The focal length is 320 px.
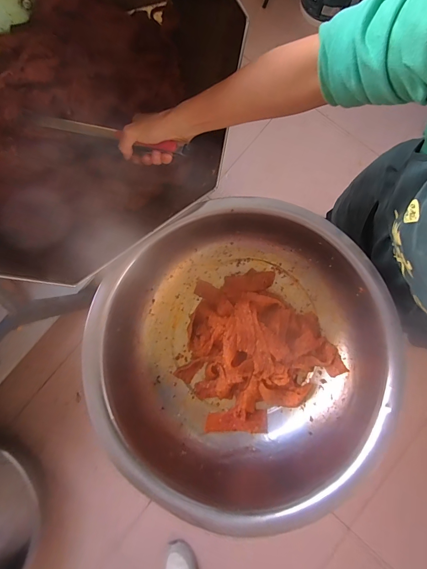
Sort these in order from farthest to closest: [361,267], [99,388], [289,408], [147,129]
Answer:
[289,408] → [99,388] → [361,267] → [147,129]

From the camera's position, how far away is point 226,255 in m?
0.585

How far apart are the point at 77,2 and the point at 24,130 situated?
220 mm

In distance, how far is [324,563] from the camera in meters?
1.437

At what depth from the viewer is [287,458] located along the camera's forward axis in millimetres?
562

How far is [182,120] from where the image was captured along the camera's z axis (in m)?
0.384

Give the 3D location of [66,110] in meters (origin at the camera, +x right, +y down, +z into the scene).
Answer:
(-0.234, -0.285, 0.488)

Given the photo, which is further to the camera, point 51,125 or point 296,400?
point 296,400

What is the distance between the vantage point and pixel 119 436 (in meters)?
0.530

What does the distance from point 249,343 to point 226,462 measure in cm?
18.2

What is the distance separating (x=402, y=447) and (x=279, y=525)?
3.891 ft

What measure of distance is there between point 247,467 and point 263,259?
1.059 feet

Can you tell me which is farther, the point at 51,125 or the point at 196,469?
the point at 196,469

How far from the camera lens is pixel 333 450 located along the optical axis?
52.9 centimetres

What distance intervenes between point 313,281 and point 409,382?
112.7 cm

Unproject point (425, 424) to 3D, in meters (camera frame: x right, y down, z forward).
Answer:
(0.867, 0.530, 1.365)

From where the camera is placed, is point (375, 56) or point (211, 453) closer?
point (375, 56)

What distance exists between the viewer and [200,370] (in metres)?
0.627

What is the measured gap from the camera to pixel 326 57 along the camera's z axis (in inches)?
9.62

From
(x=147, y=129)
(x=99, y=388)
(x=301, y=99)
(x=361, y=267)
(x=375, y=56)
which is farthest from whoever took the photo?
(x=99, y=388)

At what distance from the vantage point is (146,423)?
56.5 centimetres

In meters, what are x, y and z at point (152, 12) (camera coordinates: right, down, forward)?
(-0.111, -0.490, 0.487)

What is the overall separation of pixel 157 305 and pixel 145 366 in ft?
0.324
